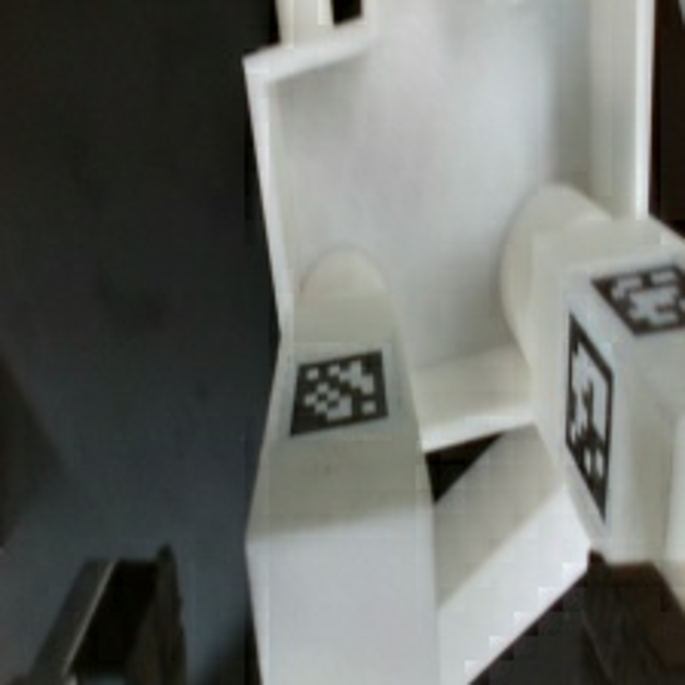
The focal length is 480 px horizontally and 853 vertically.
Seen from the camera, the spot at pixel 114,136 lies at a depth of 15.3 cm.
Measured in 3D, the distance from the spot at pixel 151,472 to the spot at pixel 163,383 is 2.1 cm.
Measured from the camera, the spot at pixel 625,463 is 9.6 cm away.
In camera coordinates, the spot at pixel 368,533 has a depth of 7.1 cm.
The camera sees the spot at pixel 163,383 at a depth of 17.1 cm.
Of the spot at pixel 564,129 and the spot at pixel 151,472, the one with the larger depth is the spot at pixel 151,472.
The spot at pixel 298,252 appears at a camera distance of 15.3 cm.
